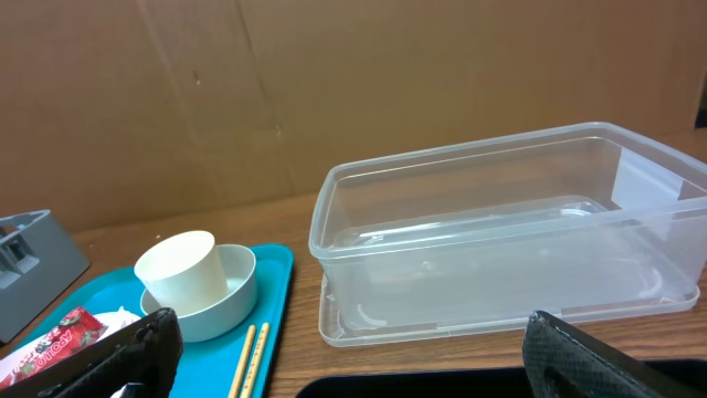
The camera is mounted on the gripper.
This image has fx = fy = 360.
Would the centre of the photo get closer to the white bowl at column 204, row 324 if the white bowl at column 204, row 324 were nudged slightly leftward? no
Would the centre of the photo get closer to the white bowl at column 204, row 324 if the white bowl at column 204, row 324 were nudged slightly leftward? no
